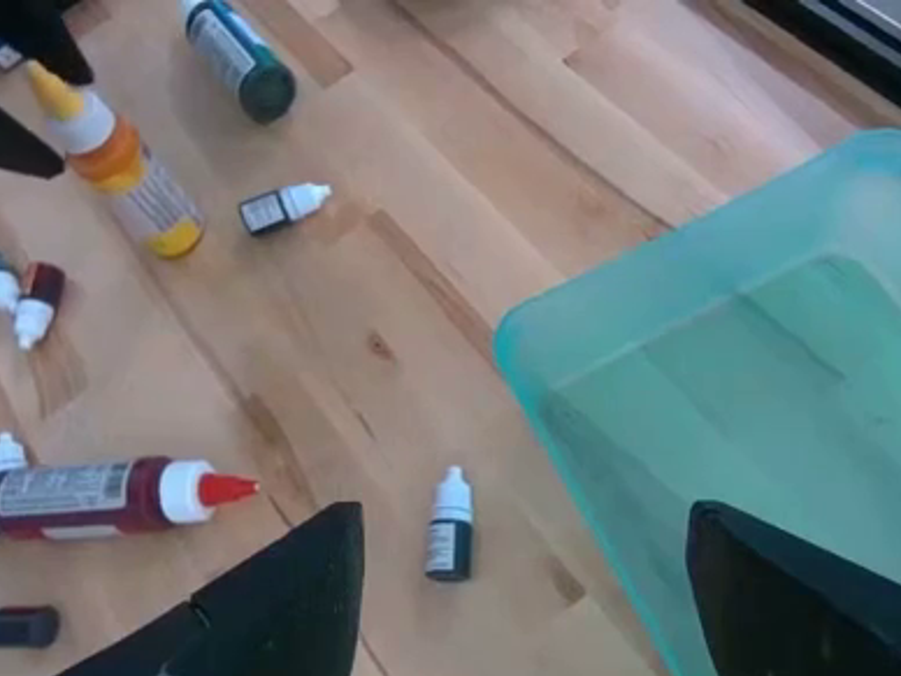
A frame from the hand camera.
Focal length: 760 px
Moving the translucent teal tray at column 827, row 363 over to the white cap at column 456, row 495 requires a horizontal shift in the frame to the left.
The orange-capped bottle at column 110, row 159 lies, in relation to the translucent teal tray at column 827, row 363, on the left side of it in the image.
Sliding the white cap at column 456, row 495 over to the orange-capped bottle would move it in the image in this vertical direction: up.
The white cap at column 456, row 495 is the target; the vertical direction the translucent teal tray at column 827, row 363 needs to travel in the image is down.
